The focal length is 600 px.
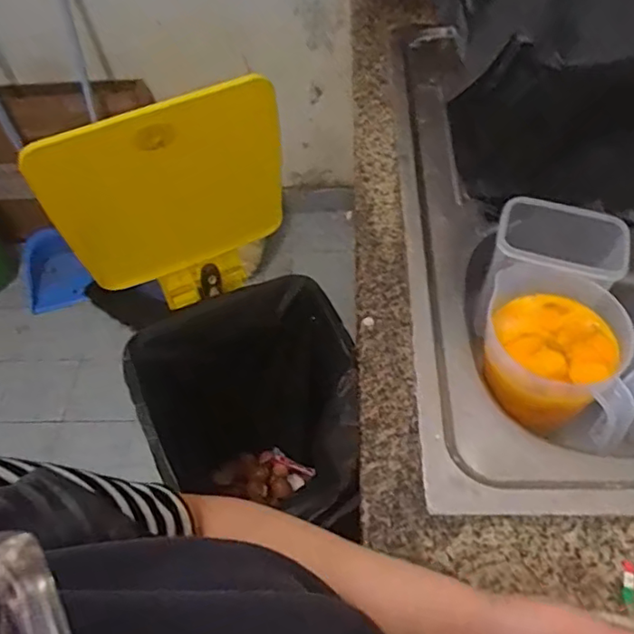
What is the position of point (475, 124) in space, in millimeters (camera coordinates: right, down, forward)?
(186, -225, 696)

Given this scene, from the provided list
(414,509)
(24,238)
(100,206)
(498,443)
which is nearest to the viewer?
(414,509)

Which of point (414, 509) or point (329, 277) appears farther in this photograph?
point (329, 277)

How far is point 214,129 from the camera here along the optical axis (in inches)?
28.05

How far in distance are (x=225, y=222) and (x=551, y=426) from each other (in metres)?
0.532

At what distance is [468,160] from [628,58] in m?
0.197

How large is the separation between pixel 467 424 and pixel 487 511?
0.121 m

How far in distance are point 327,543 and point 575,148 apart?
0.546 m

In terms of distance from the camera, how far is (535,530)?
0.552m

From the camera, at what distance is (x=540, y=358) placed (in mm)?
669

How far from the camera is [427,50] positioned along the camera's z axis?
1073 mm

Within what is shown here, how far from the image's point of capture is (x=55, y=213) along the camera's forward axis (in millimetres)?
822

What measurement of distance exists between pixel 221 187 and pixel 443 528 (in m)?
0.527

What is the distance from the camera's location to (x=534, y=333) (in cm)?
68.6

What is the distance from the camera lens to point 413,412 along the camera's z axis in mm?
633

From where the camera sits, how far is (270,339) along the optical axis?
1030 mm

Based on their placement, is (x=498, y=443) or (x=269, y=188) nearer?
(x=498, y=443)

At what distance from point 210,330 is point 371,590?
25.04 inches

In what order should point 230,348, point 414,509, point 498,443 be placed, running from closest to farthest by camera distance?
1. point 414,509
2. point 498,443
3. point 230,348

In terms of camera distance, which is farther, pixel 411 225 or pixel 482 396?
pixel 411 225

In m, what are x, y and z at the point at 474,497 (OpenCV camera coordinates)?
(0.152, 0.175, 0.577)

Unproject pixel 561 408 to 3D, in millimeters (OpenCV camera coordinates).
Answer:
(267, 101, 652)

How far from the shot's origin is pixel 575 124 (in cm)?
68.7
